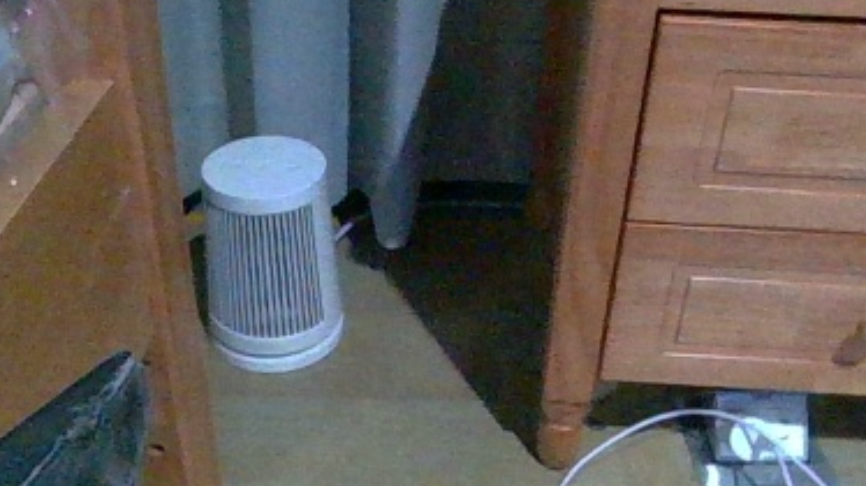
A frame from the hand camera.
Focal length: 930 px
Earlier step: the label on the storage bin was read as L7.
Input: How much distance lies between the small white ribbed fan at (269, 253) and the object at (848, 165), point to point in centimetres? Digits only.
Output: 47.0
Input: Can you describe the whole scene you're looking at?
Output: A white, slightly tapered cylindrical appliance with vertical slats stands on the floor in front of pale curtains. To its right is a wooden piece of furniture with panelled drawers and a rounded leg, with a white cable on the floor near it. Another wooden piece of furniture fills the left edge, with something dark and shiny at the lower left corner.
Input: How big is the small white ribbed fan at (269, 253) along its longest side in centimetres? Digits only.
Output: 21.9
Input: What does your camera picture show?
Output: It shows a white slatted appliance on the floor between wooden furniture, with curtains behind it.
Input: What does the small white ribbed fan at (269, 253) measure across in centimetres? Digits only.
Output: 11.4
Input: Which sits further from the lens, the object at (848, 165) or the small white ribbed fan at (269, 253)?
Output: small white ribbed fan
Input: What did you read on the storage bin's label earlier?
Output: L7
